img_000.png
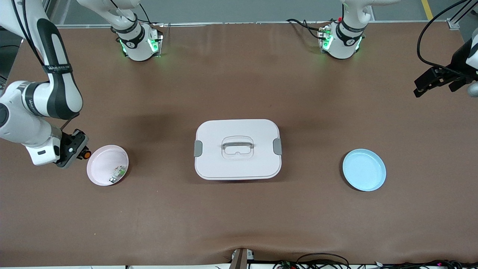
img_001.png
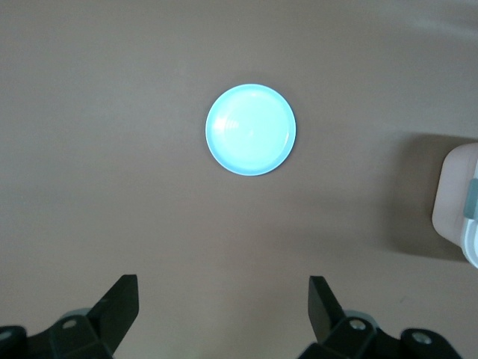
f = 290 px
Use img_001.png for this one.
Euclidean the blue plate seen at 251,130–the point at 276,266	30.2 centimetres
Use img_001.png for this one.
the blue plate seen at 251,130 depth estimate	60.6 centimetres
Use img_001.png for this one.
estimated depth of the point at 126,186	64.2 centimetres
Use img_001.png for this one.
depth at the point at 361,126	59.7 centimetres
